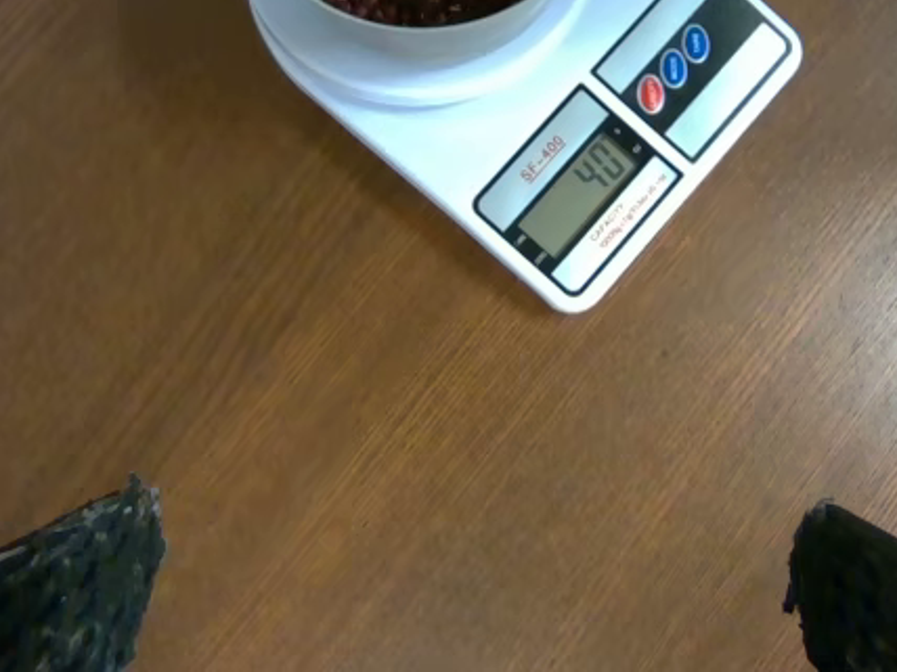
> How far left or right, up or down, and forward or back must the fingertips move to reach the white scale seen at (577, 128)? Use inches.
1.4 right, 0.5 up and 8.1 forward
